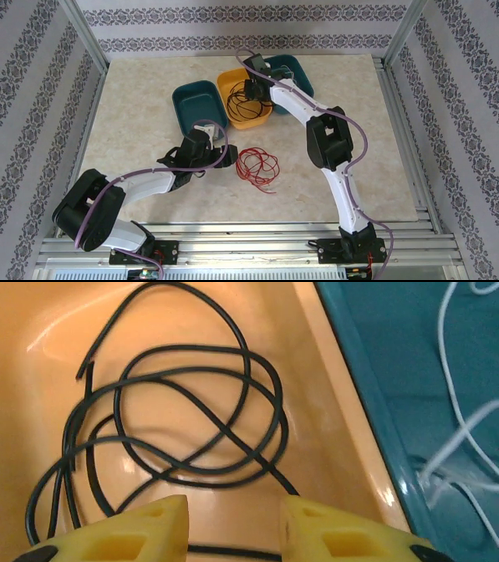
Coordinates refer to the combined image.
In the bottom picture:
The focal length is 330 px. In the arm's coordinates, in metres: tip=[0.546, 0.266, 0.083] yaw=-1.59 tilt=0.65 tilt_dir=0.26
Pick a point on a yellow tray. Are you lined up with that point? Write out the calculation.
Yellow tray: pixel (315, 350)
Going straight down, the gripper lands at: (258, 485)
Gap right in the picture ≈ 0.025 m
Gap up in the picture ≈ 0.046 m
Picture right, in the arm's axes = (cos(yaw), sin(yaw)) = (cos(-1.59), sin(-1.59)) = (-0.019, -1.000)
Picture up, in the arm's axes = (-sin(yaw), cos(yaw)) = (1.000, -0.019)
Move = gap right · picture right + gap up · picture up = 0.025 · (-0.019, -1.000) + 0.046 · (1.000, -0.019) = (0.046, -0.026) m
Target = tip + move = (0.546, 0.266) + (0.046, -0.026) = (0.592, 0.240) m
Length of the move = √(0.046² + (-0.026)²) = 0.053 m
Lined up (within 0.02 m)? 0.053 ≥ 0.02, so no
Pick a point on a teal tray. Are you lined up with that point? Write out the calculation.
Teal tray: pixel (399, 309)
Going straight down, the gripper lands at: (258, 485)
Gap right in the picture ≈ 0.066 m
Gap up in the picture ≈ 0.079 m
Picture right, in the arm's axes = (cos(yaw), sin(yaw)) = (cos(-1.59), sin(-1.59)) = (-0.019, -1.000)
Picture up, in the arm's axes = (-sin(yaw), cos(yaw)) = (1.000, -0.019)
Move = gap right · picture right + gap up · picture up = 0.066 · (-0.019, -1.000) + 0.079 · (1.000, -0.019) = (0.078, -0.068) m
Target = tip + move = (0.546, 0.266) + (0.078, -0.068) = (0.624, 0.198) m
Length of the move = √(0.078² + (-0.068)²) = 0.103 m
Lined up (within 0.02 m)? 0.103 ≥ 0.02, so no
